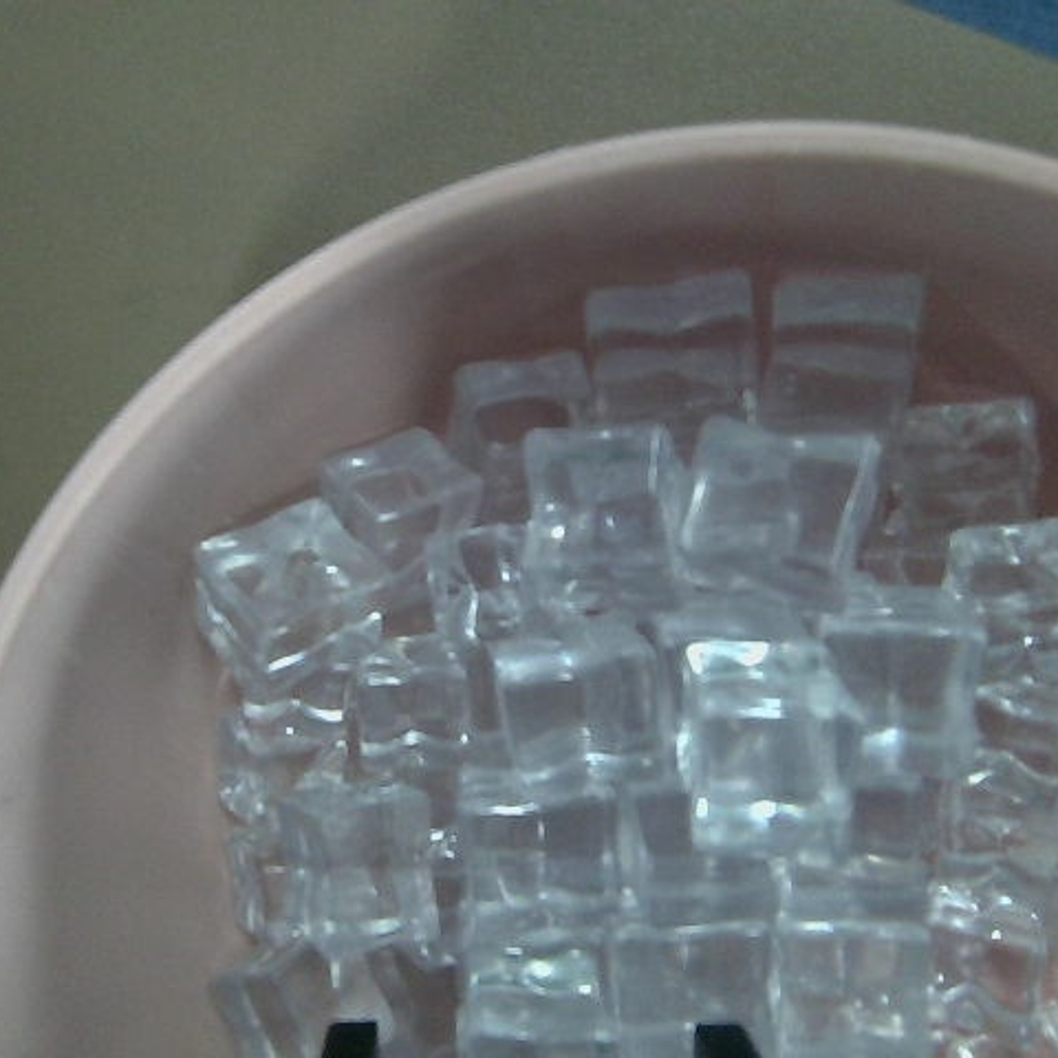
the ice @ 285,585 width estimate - 3 cm.
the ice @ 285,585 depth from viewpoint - 17 cm.
